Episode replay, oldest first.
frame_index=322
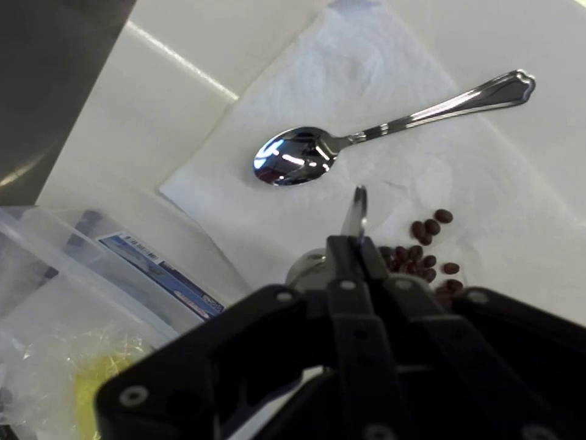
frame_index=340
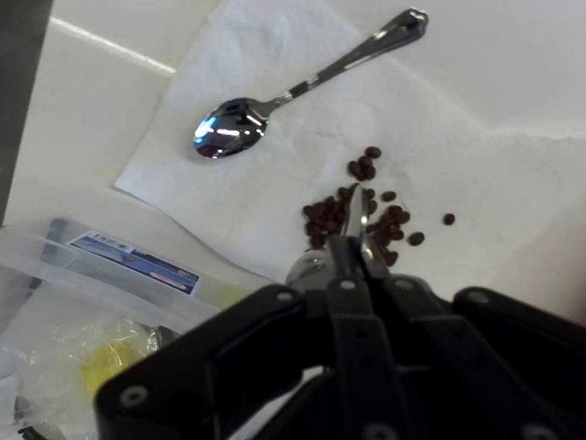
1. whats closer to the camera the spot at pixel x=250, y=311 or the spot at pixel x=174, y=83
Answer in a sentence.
Weighing the spot at pixel x=250, y=311 against the spot at pixel x=174, y=83 for camera distance, the nearer is the spot at pixel x=250, y=311.
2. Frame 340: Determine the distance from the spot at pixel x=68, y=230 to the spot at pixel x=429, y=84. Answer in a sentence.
distance from the spot at pixel x=68, y=230 to the spot at pixel x=429, y=84 is roughly 27.3 centimeters
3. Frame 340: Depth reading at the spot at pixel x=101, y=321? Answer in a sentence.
Measured from the camera, the spot at pixel x=101, y=321 is 33.3 centimeters away.
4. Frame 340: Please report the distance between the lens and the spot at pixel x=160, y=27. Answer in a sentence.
By my estimate, the spot at pixel x=160, y=27 is 29.0 centimeters from the camera.
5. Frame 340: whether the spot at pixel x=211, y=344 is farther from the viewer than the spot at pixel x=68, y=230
no
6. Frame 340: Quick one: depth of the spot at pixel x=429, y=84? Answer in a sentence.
The range from the camera to the spot at pixel x=429, y=84 is 30.3 centimeters.
